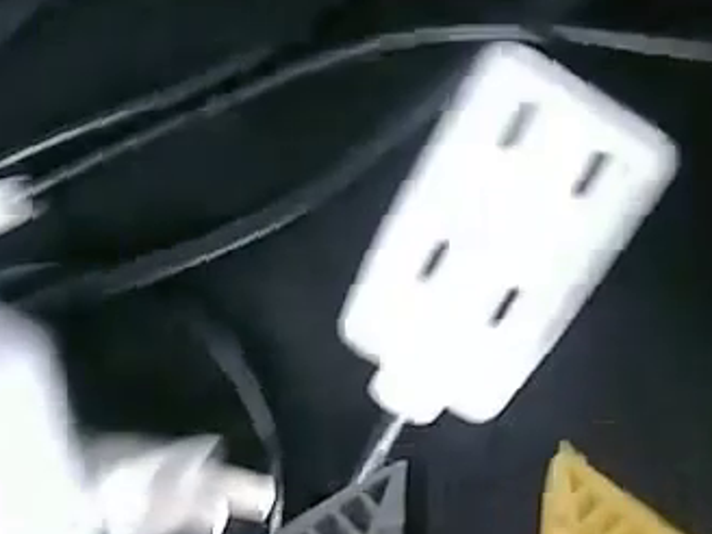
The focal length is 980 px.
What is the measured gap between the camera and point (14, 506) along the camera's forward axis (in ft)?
0.512

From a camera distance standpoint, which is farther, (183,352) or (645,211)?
(183,352)

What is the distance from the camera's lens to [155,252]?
0.593ft

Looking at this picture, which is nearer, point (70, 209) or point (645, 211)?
point (645, 211)

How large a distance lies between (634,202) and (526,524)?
59 millimetres

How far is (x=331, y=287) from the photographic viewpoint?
0.171m

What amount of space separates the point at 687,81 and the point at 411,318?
5.6 centimetres

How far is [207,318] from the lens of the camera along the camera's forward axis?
0.588ft

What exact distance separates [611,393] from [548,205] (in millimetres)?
33

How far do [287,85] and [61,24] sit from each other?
42mm

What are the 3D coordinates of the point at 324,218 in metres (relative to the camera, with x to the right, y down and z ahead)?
(-0.005, -0.008, 0.169)

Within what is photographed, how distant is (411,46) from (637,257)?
4.9 cm

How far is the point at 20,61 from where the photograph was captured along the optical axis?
184mm

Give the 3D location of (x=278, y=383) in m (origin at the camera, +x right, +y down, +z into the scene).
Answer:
(-0.014, 0.021, 0.177)

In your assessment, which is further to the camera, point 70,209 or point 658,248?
point 70,209

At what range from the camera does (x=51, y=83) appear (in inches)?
7.18

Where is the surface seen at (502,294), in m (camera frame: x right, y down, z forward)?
(0.023, 0.004, 0.155)

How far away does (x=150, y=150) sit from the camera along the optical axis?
7.00 inches

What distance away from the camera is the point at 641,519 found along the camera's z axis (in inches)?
4.54

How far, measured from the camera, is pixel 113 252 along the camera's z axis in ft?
0.603
